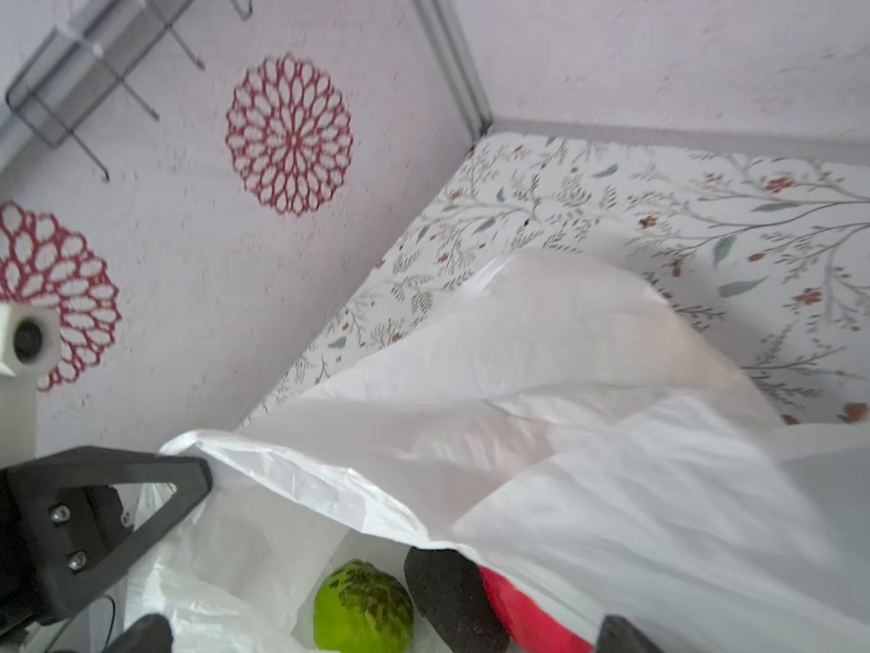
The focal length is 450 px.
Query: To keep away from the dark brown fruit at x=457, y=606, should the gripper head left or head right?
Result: left
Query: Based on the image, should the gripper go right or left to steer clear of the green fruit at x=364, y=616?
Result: right
